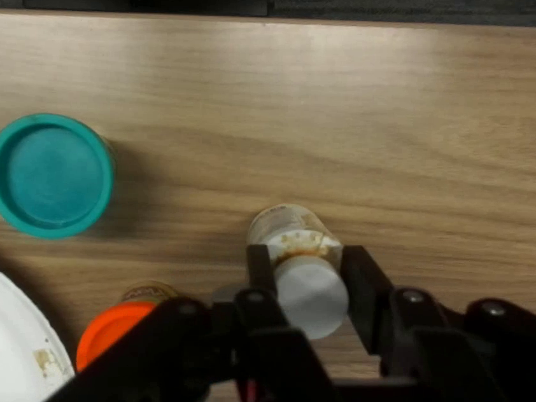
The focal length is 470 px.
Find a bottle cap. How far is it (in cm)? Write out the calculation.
Pixel: (311, 289)
Endpoints: (293, 257), (331, 333)
Span in the image = sqrt((331 - 293)**2 + (333 - 257)**2) = 85 px
Actual span ~ 2.9 cm
Depth = focal length * actual span / span in the image = 470 * 2.9 / 85 = 16.0 cm
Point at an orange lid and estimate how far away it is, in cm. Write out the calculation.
Pixel: (113, 322)
Endpoints: (76, 354), (139, 301)
Span in the image = sqrt((139 - 76)**2 + (354 - 301)**2) = 82 px
Actual span ~ 3.5 cm
Depth = focal length * actual span / span in the image = 470 * 3.5 / 82 = 20.1 cm
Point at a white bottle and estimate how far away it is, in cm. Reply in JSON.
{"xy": [288, 229], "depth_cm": 17.7}
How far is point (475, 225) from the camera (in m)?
0.25
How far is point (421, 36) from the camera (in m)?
0.24
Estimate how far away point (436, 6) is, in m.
1.26
